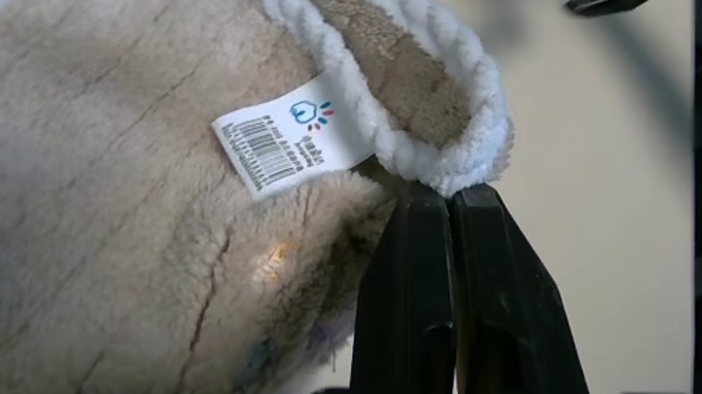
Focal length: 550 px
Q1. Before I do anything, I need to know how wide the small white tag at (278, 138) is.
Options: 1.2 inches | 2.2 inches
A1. 1.2 inches

